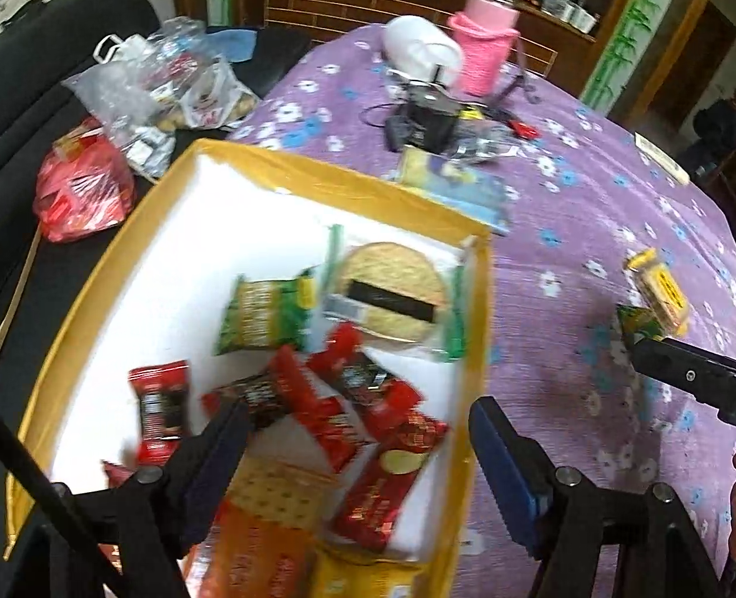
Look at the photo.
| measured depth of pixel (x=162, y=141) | 69.4 centimeters |
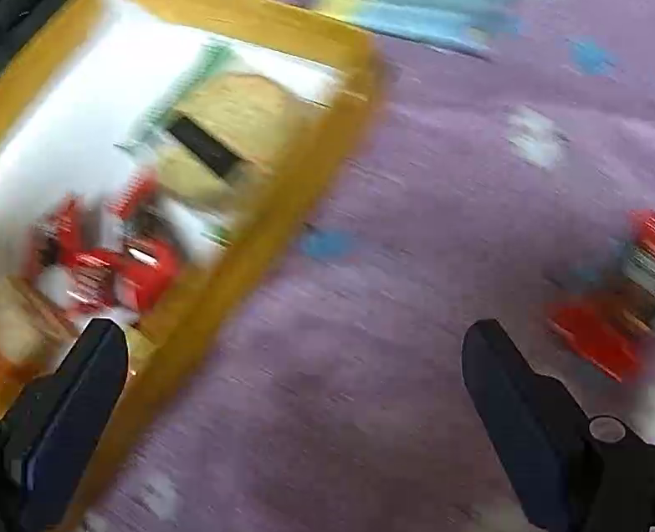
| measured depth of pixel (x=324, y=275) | 21.0 centimeters |
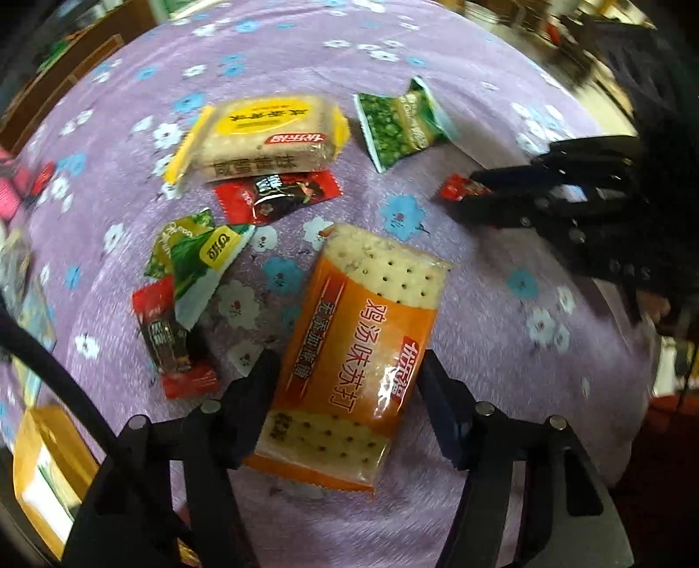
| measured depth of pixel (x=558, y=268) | 14.2 centimeters |
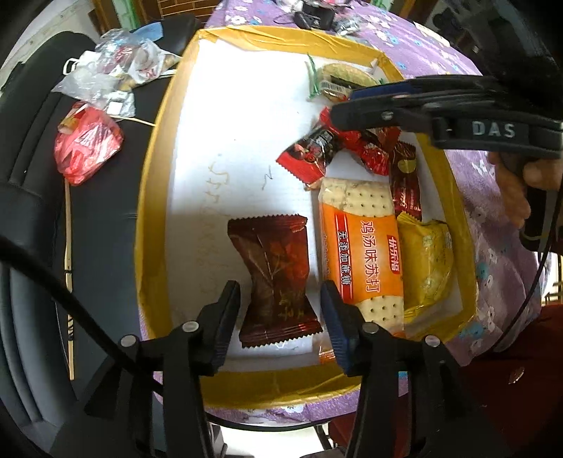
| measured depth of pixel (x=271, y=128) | 16.5 centimeters |
